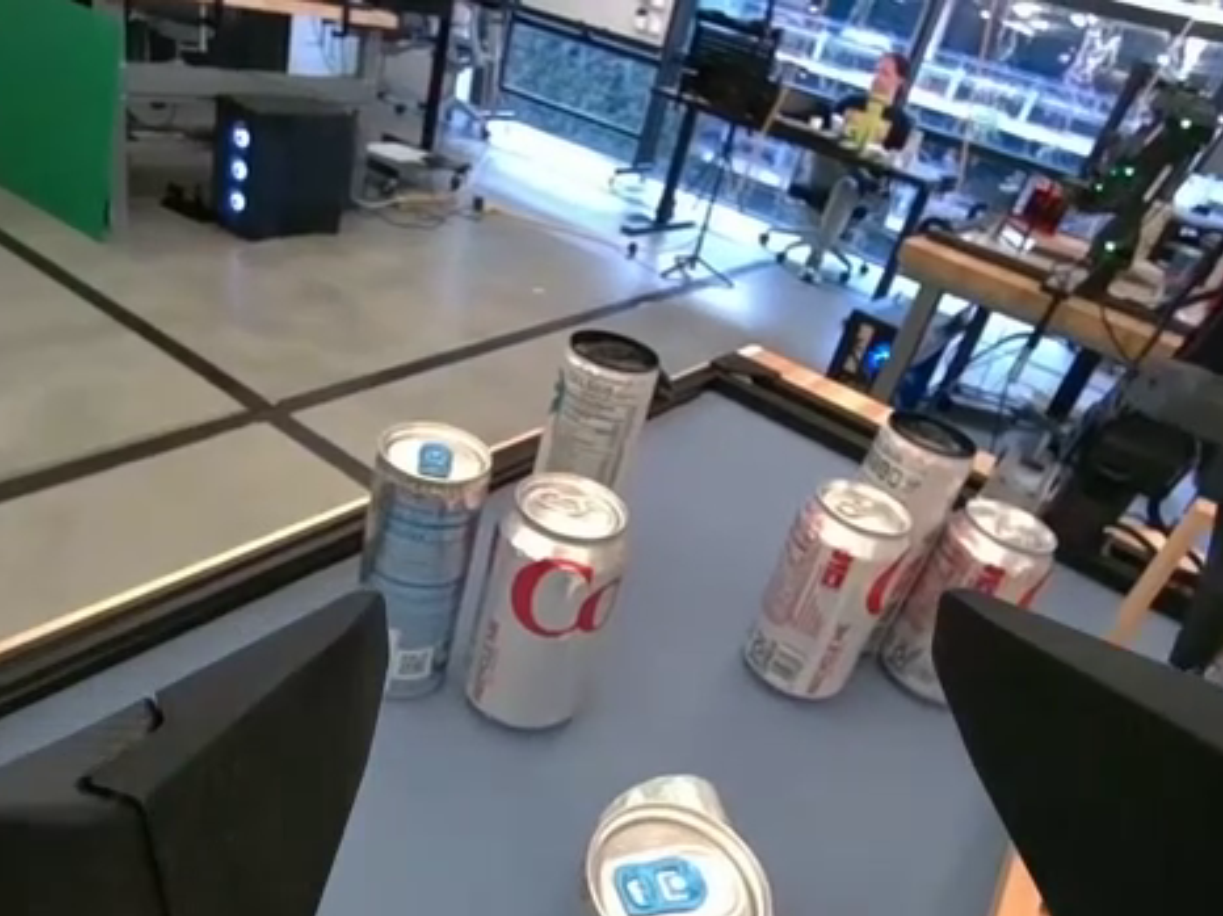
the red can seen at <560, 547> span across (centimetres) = 6.0
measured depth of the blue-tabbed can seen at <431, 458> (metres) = 0.396
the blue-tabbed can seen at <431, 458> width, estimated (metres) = 0.049
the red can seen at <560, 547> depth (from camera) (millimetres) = 386
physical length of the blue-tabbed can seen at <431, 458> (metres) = 0.142
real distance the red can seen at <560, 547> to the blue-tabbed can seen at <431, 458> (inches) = 2.9
